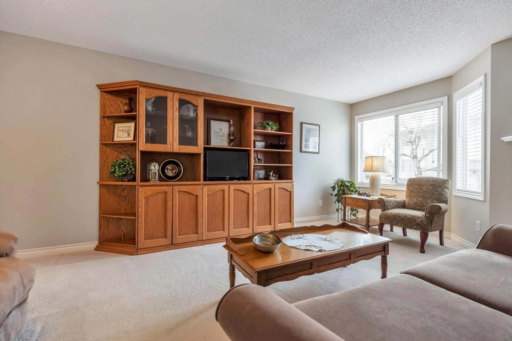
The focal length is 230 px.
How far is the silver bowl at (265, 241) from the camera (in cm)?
182.6
